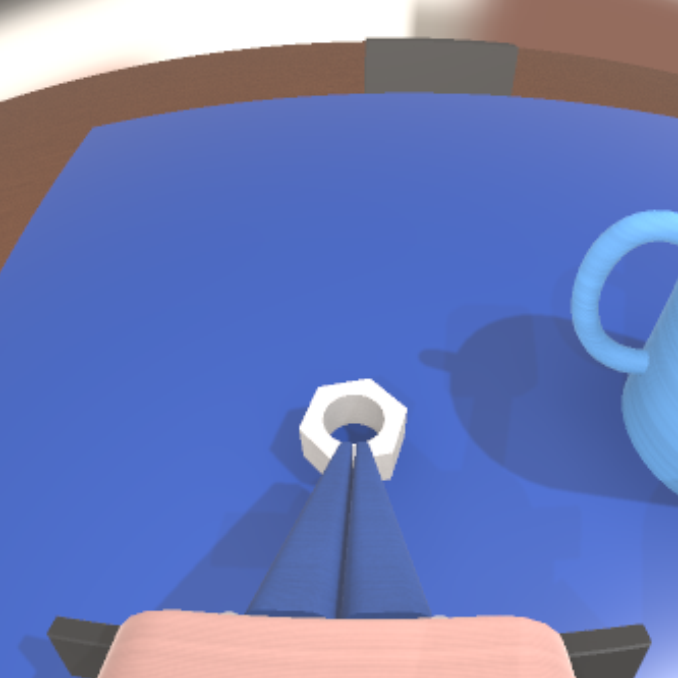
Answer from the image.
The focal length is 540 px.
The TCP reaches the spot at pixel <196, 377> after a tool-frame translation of 6.8 cm left, 0.3 cm up and 5.9 cm forward.
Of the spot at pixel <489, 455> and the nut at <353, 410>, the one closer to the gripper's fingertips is the nut at <353, 410>.
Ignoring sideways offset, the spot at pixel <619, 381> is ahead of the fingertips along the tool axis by 6.3 cm.
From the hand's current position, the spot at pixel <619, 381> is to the right.
